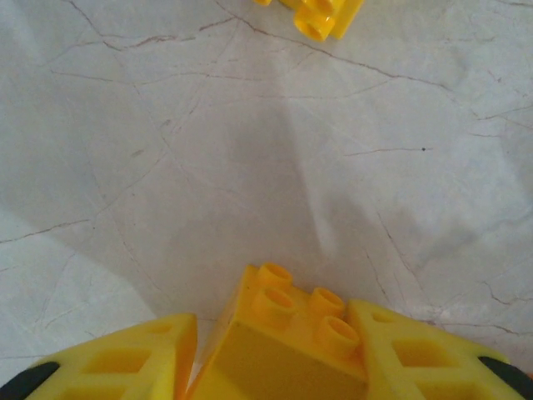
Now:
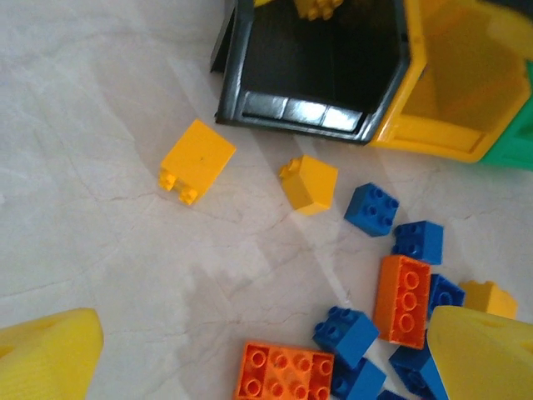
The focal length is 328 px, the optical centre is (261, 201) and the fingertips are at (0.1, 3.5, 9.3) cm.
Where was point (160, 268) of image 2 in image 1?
[257, 200]
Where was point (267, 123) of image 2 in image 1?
out of view
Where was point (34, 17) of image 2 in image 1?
out of view
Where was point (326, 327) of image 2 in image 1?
out of view
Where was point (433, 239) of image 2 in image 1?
out of view
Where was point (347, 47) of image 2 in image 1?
out of view
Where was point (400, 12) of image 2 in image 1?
out of view
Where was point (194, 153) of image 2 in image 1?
out of view
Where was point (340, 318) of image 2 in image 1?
out of view
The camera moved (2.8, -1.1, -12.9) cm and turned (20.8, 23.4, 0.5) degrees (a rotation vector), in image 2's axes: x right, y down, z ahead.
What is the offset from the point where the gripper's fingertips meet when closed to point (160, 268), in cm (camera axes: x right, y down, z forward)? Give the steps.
Match in image 1: (257, 200)
Lens distortion: small
Corrected for the turn = (257, 200) rotated by (-20.8, -23.4, -0.5) degrees = (107, 333)
Parallax in y = 333 − 268 = 65 px
Pixels from centre = 333 − 201 = 132 px
Depth = (focal length × move down − pixels from centre × move ahead) / parallax = (328 × (-1.1) − 132 × (-12.9)) / 65 = (-360.8 − (-1702.8)) / 65 = 1342 / 65 = 20.6 cm
Right of the camera = (x − centre x) × depth / focal length = (160 − 261) × 20.6 / 328 = -6.3 cm
Down from the camera = (y − centre y) × depth / focal length = (268 − 201) × 20.6 / 328 = 4.2 cm
Offset = (right, down, depth) − fingertips = (-6.3, 4.2, 20.6) − (0.1, 3.5, 9.3) = (-6.4, 0.7, 11.3) cm
Would closing now pinch that exact spot? no
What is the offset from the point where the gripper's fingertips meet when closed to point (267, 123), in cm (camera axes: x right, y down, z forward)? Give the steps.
Match in image 1: out of view, so can't triangulate
Estimated depth ≈ 22.2 cm
Right of the camera = (x − centre x) × depth / focal length = (267 − 261) × 22.2 / 328 = 0.4 cm
Down from the camera = (y − centre y) × depth / focal length = (123 − 201) × 22.2 / 328 = -5.3 cm
Offset = (right, down, depth) − fingertips = (0.4, -5.3, 22.2) − (0.1, 3.5, 9.3) = (0.3, -8.8, 12.9) cm
Would closing now pinch that exact spot? no
